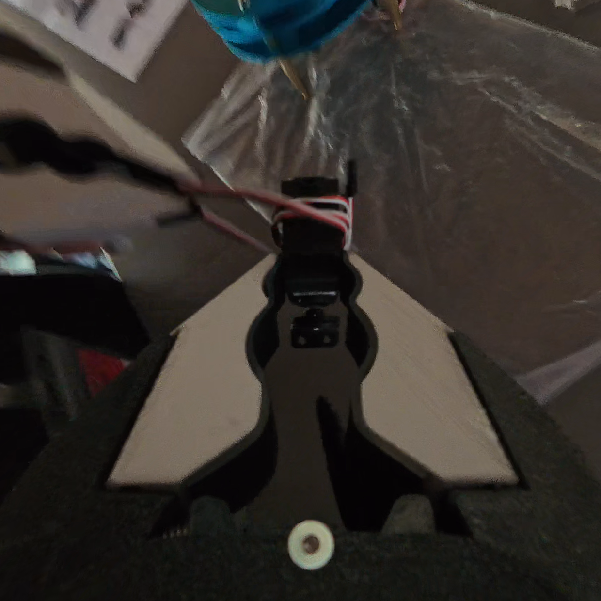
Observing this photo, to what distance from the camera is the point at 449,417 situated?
0.073 metres

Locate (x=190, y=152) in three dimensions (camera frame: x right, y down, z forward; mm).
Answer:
(-86, -116, 307)

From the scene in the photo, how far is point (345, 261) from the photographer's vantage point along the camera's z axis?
12.4cm

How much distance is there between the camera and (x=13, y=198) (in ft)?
0.436

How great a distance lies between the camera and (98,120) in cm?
13.3

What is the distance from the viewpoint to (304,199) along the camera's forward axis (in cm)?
13.0

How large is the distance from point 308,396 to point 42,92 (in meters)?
0.180

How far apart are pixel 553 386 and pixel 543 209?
0.085 m

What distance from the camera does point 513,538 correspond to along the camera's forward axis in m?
0.055

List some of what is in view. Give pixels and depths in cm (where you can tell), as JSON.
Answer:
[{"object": "large clear plastic bag", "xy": [530, 182]}, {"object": "small black servo motor", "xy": [313, 227], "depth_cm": 12.9}]

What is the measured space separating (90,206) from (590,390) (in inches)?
8.27

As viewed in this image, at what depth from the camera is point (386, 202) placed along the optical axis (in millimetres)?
225

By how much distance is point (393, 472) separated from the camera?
6.7cm

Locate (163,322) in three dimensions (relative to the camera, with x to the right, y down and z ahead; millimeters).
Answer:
(-98, 15, 285)
